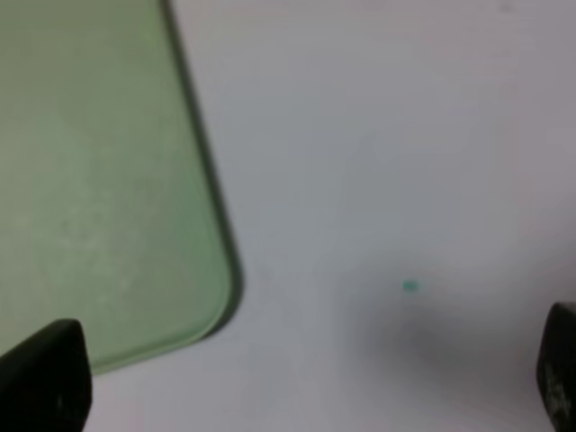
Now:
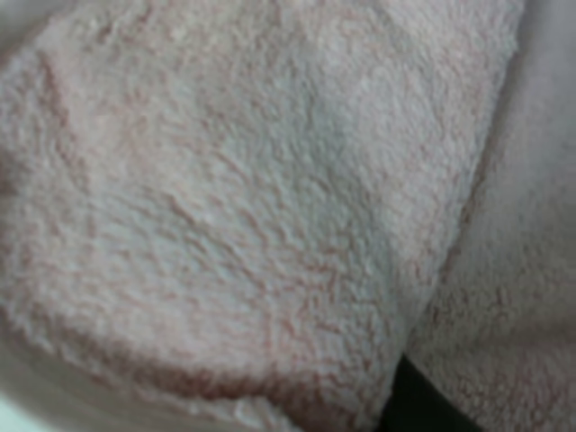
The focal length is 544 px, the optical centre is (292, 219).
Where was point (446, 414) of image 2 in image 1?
on the gripper
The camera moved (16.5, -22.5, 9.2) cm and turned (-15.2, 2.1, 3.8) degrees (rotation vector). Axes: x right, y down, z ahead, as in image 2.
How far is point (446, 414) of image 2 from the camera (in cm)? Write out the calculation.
In image 1: it moves with the camera, so can't triangulate
Depth by eye ≈ 8.2 cm
